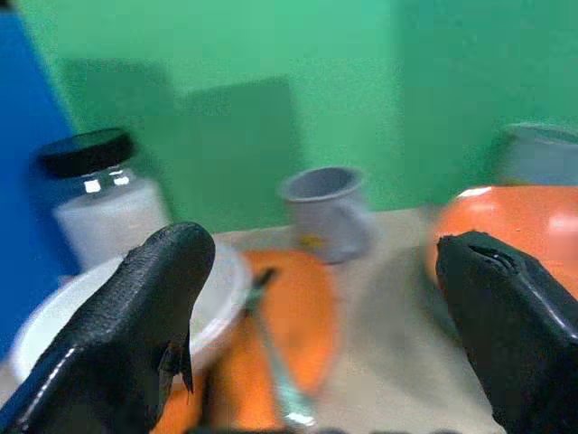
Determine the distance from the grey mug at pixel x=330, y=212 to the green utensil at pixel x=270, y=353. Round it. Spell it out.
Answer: Fourteen centimetres.
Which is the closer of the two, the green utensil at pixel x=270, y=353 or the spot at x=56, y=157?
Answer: The green utensil at pixel x=270, y=353.
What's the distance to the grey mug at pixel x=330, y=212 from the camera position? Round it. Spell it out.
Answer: Thirty-five centimetres.
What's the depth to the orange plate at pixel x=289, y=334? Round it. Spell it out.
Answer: Twenty-nine centimetres.
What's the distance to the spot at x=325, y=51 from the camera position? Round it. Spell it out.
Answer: Thirty-nine centimetres.
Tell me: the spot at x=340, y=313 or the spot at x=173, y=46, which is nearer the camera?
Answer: The spot at x=340, y=313.
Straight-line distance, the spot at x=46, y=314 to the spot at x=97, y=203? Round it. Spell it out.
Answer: Fourteen centimetres.
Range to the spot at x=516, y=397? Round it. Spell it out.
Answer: Seven centimetres.
